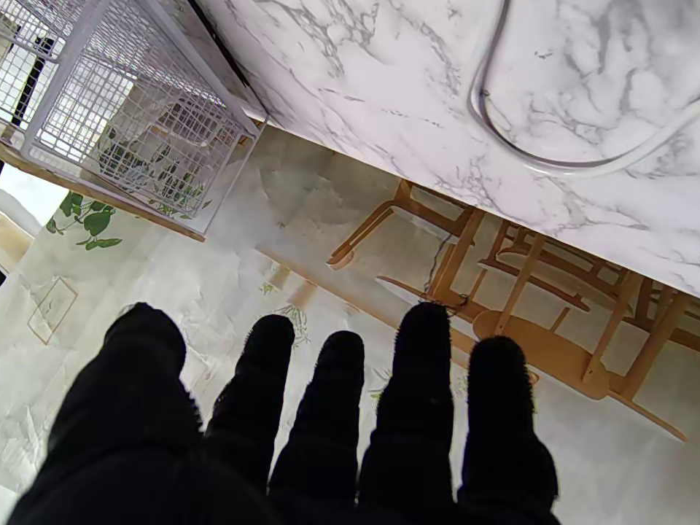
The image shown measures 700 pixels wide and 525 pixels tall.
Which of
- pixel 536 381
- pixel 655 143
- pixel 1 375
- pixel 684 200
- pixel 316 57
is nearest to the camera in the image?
pixel 655 143

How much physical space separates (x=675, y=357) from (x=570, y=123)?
1.570 feet

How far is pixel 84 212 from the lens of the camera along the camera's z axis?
0.86 metres

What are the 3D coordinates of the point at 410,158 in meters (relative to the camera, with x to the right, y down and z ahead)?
(0.057, -0.102, 0.409)

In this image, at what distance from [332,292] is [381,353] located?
12.5 cm

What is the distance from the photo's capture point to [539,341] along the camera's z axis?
22.84 inches

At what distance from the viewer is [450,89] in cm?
27.1

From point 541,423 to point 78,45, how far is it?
0.63 metres

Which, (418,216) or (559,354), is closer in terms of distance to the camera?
(559,354)

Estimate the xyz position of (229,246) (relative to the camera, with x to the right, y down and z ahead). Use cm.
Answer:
(-22.7, -2.9, 72.5)

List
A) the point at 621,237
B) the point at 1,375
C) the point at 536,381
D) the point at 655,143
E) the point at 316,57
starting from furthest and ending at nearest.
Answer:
the point at 1,375 → the point at 536,381 → the point at 621,237 → the point at 316,57 → the point at 655,143

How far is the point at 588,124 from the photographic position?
0.786ft

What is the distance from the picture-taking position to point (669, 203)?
0.890 feet

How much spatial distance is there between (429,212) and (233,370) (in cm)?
41.5

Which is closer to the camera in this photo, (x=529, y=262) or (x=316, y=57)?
(x=316, y=57)

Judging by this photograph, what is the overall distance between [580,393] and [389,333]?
0.25m

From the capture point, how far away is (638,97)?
0.21 meters

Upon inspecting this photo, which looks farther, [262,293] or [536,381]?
[262,293]

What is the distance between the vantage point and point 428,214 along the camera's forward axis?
26.84 inches

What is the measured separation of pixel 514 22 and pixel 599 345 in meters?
0.51

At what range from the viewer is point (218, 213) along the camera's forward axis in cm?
76.2

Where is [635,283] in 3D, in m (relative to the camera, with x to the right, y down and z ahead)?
(0.399, 0.031, 0.615)

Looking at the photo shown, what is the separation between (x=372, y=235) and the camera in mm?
680
